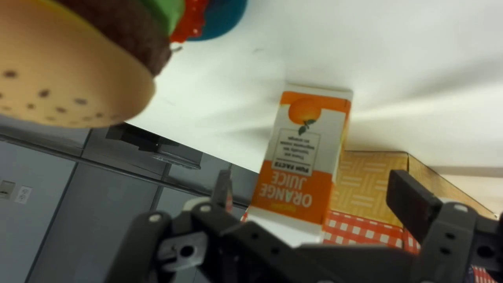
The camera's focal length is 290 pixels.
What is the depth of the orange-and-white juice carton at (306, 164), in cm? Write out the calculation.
Real span ≈ 3.8 cm
Edges: (265, 155), (336, 172)
Span in pixels = √((336 − 265)² + (172 − 155)²) = 73 px
Distance = focal length × real span / span in pixels = 290 × 3.8 / 73 = 15.1 cm
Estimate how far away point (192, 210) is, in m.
0.115
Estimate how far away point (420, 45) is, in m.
0.107
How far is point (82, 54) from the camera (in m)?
0.066
